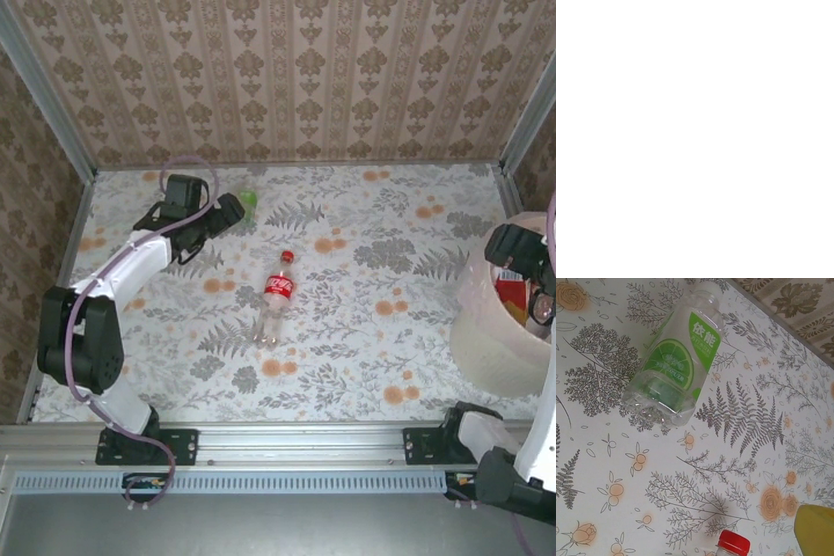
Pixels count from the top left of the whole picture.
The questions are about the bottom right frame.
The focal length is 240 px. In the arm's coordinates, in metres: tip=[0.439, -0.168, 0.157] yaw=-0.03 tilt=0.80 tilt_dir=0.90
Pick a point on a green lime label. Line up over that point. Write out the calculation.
Green lime label: pixel (673, 365)
Where the gripper would land: (589, 491)
Gap right in the image ≈ 0.051 m
Gap up in the image ≈ 0.103 m
Image right, in the arm's axes = (cos(yaw), sin(yaw)) = (cos(-0.03), sin(-0.03)) = (1.000, -0.030)
Image up, in the arm's axes = (-sin(yaw), cos(yaw)) = (0.030, 1.000)
Move = gap right · image right + gap up · image up = 0.051 · (1.000, -0.030) + 0.103 · (0.030, 1.000) = (0.054, 0.101) m
New position = tip + move = (0.439, -0.168) + (0.054, 0.101) = (0.493, -0.067) m
Length of the move = √(0.054² + 0.101²) = 0.115 m
Lined up before moving (within 0.02 m)? 0.115 ≥ 0.02, so no
